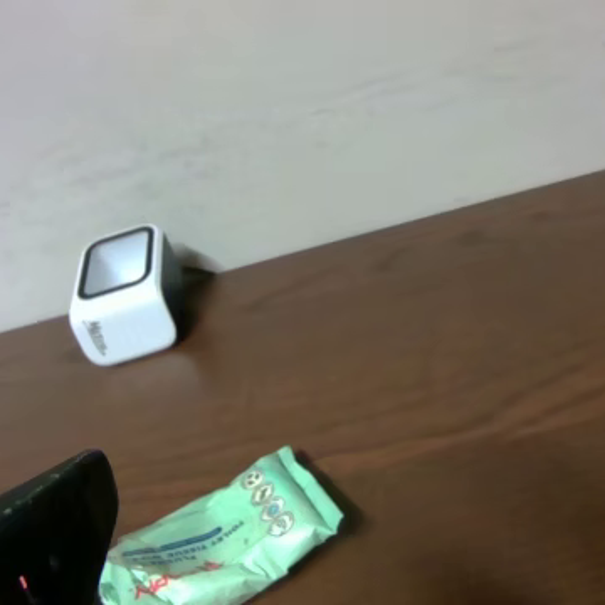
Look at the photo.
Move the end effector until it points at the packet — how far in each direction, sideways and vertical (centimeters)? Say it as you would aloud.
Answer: left by nine centimetres; down by fifteen centimetres
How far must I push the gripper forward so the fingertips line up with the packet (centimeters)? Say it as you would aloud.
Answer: twelve centimetres
